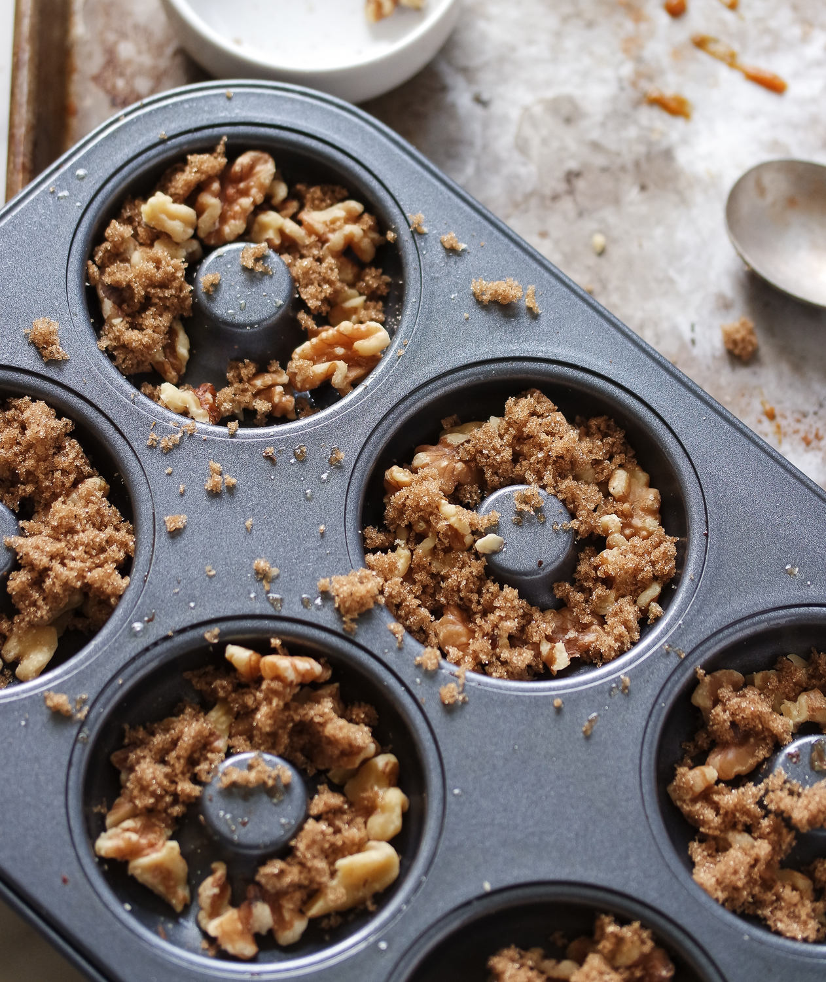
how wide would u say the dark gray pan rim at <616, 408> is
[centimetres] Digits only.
7.9
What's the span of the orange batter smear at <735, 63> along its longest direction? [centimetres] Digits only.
3.0
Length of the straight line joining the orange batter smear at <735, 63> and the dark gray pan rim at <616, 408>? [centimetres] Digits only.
13.2
